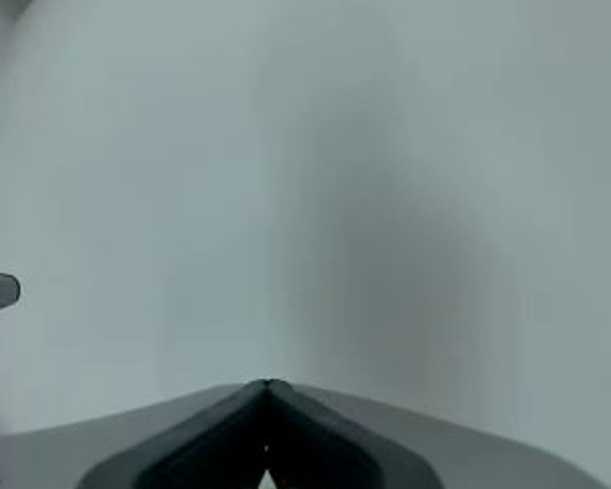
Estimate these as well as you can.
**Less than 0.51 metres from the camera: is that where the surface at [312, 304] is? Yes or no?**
yes

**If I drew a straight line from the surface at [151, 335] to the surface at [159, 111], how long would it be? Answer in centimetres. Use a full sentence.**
As the crow flies, the surface at [151, 335] to the surface at [159, 111] is 41.0 centimetres.

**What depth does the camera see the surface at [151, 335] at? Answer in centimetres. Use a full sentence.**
Along the camera's viewing axis, the surface at [151, 335] is 49.2 centimetres out.

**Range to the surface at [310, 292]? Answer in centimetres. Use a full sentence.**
From where the picture was taken, the surface at [310, 292] is about 39.0 centimetres away.

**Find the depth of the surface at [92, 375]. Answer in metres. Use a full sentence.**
The surface at [92, 375] lies at roughly 0.541 metres from the camera.

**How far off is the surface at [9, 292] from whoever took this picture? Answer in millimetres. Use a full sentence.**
The surface at [9, 292] appears at a camera distance of 180 millimetres.

